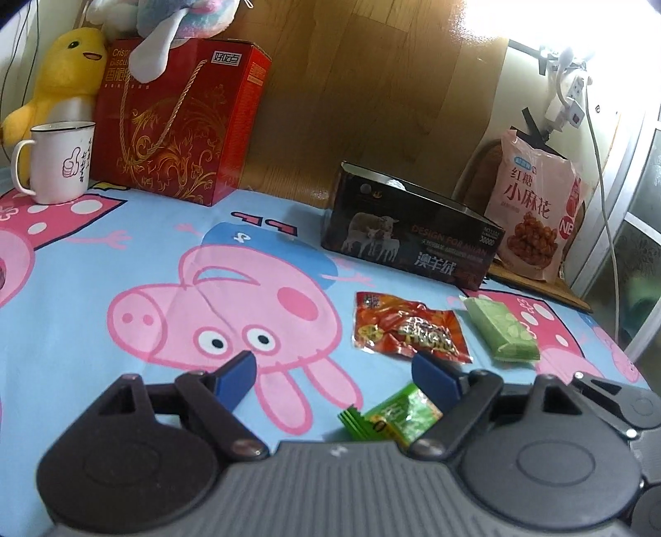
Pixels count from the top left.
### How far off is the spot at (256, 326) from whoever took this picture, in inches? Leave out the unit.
7.5

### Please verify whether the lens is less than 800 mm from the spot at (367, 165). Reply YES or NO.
YES.

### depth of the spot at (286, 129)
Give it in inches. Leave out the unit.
16.3

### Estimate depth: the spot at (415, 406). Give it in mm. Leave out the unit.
147

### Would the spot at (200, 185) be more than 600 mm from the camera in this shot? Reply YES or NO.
NO.

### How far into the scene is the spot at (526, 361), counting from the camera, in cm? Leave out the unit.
24.2

